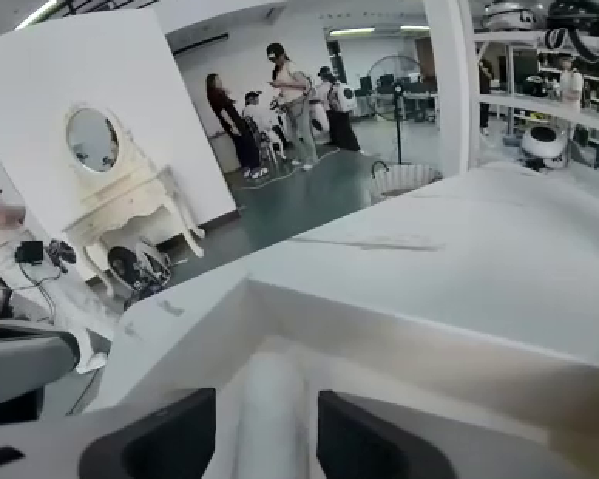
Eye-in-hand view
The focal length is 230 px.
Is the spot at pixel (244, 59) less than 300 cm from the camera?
No.
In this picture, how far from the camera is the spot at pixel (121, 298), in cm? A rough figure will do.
Depth: 170 cm.
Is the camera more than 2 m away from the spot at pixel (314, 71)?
Yes.
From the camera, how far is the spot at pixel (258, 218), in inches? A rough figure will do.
Close to 91 in.
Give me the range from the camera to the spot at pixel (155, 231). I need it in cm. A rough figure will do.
Close to 206 cm.
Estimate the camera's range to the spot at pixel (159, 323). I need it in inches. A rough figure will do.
Approximately 8 in.
